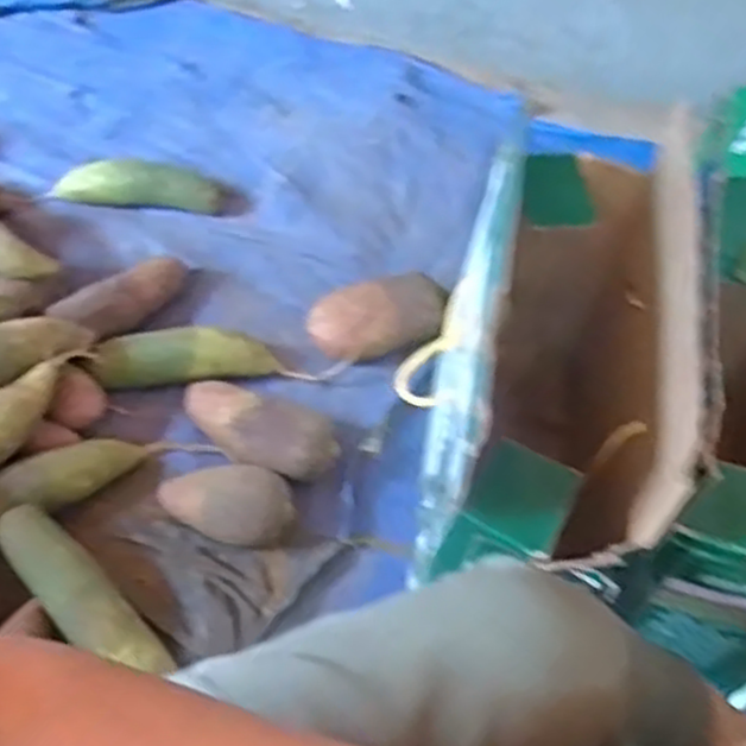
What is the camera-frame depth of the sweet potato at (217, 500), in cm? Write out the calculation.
Edges: (159, 504), (294, 504)
Real size across the view ≈ 12.7 cm
Size in pixels = 294 - 159 = 135 px
Focal length ≈ 900 px
Depth = focal length * real size / size in pixels = 900 * 12.7 / 135 = 84.7 cm
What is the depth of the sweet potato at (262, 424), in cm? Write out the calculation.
Edges: (183, 404), (340, 454)
Real size across the view ≈ 16.5 cm
Size in pixels = sqrt((340 - 183)^2 + (454 - 404)^2) = 165 px
Depth = focal length * real size / size in pixels = 900 * 16.5 / 165 = 90.0 cm
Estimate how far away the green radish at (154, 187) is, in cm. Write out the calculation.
Edges: (55, 182), (238, 197)
Real size across the view ≈ 23.0 cm
Size in pixels = sqrt((238 - 55)^2 + (197 - 182)^2) = 184 px
Depth = focal length * real size / size in pixels = 900 * 23.0 / 184 = 112.5 cm
